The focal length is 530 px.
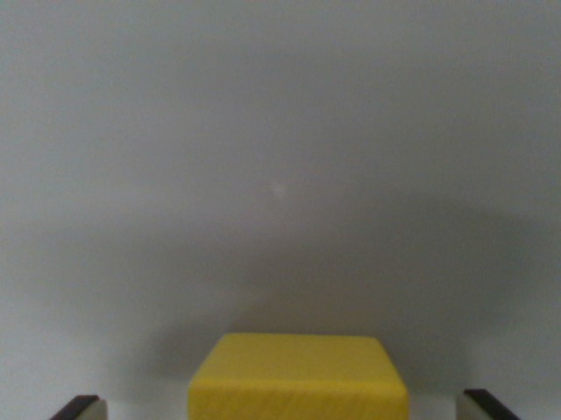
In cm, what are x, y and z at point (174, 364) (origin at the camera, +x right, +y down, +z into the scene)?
(-3.1, 4.2, 15.3)

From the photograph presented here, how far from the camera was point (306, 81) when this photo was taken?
0.500 feet

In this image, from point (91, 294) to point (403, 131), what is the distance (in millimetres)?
100

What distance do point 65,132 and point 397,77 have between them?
0.315 ft

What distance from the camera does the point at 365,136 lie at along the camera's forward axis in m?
0.152

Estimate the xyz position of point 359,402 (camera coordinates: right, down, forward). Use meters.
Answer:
(0.016, 0.039, 0.112)

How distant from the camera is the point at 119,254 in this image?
0.154 metres

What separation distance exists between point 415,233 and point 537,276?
0.035 metres

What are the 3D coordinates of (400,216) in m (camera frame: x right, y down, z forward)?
(0.033, 0.000, 0.152)

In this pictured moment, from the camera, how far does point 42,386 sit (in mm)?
155

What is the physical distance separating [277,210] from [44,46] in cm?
8.2

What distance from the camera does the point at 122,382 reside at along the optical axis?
0.154m

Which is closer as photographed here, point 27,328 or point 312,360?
point 312,360

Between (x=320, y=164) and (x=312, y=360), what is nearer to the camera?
(x=312, y=360)

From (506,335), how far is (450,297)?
1.8 cm

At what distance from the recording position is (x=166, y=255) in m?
0.154

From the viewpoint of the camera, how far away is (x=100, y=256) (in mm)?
155

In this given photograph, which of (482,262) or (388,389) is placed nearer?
(388,389)

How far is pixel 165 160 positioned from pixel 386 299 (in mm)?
74

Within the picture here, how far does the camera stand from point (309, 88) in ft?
0.500

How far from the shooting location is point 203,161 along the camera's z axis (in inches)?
6.05
